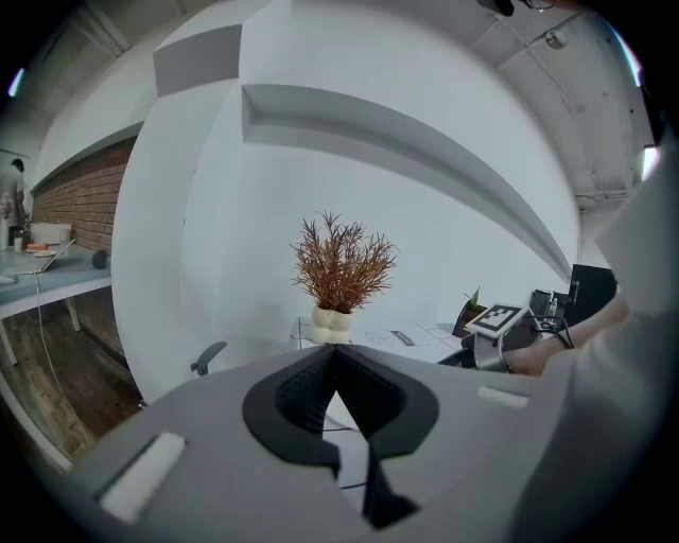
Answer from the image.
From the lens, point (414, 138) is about 0.483 m away.
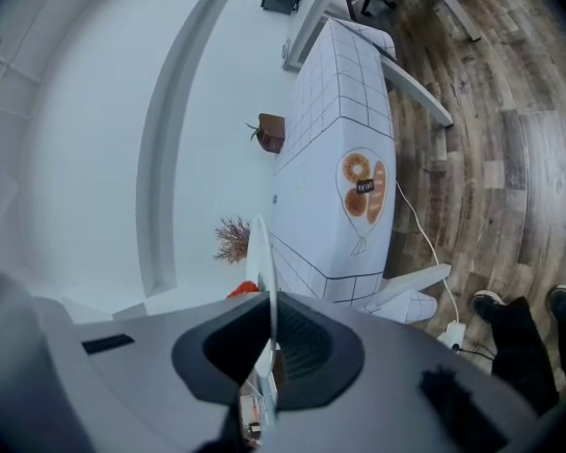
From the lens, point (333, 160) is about 0.263 m away.
